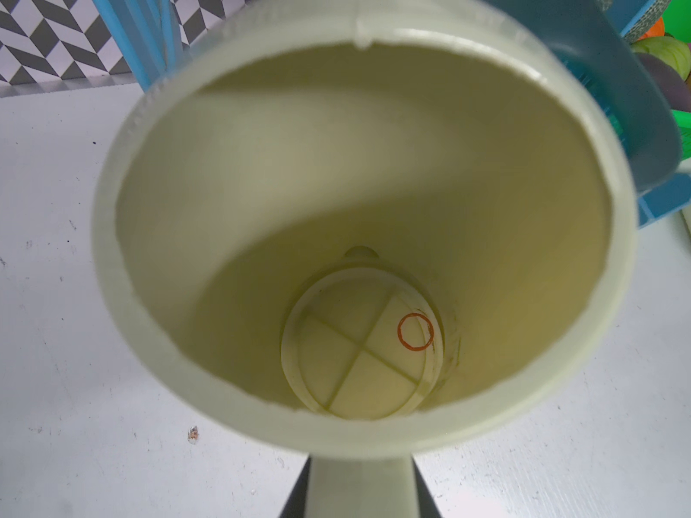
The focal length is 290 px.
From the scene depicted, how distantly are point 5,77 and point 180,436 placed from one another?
42.2 cm

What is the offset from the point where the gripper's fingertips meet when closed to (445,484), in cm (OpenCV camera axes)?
(9.1, 13.4, 16.0)

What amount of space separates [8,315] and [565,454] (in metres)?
0.528

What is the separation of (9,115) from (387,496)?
507 millimetres

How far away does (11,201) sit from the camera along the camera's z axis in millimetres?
287

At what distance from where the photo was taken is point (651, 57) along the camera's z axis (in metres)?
0.327

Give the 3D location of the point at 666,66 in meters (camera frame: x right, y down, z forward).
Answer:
(0.346, -0.196, 0.331)

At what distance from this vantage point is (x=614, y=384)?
0.307 m

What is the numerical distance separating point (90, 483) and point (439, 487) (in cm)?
28.9

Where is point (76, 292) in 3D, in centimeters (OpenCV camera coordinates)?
(-25.2, 3.0, 26.4)

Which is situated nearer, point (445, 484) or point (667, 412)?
point (445, 484)

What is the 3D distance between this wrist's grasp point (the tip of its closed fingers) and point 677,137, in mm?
205

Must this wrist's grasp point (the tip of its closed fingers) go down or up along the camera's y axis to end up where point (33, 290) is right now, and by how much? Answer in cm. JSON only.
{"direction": "up", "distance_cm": 2.8}

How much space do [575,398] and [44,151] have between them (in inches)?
24.16

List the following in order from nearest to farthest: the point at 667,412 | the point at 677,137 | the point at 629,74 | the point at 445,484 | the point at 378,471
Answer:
the point at 378,471, the point at 677,137, the point at 629,74, the point at 445,484, the point at 667,412

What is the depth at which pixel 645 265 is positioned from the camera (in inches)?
14.48

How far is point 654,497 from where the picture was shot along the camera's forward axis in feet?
0.895

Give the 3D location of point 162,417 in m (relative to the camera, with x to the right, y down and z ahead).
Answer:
(-0.157, 0.128, 0.239)

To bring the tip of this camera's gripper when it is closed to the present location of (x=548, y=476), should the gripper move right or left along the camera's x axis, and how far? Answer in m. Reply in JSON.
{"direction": "right", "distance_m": 0.192}

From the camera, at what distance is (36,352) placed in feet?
0.795

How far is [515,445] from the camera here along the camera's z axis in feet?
0.894

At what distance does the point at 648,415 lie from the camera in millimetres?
300

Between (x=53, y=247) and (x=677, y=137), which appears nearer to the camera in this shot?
(x=677, y=137)

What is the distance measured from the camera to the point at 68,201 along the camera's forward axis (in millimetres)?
296

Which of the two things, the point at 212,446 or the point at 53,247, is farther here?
the point at 53,247

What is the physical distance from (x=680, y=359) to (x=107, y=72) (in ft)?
2.434

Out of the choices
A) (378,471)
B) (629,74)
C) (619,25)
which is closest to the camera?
(378,471)
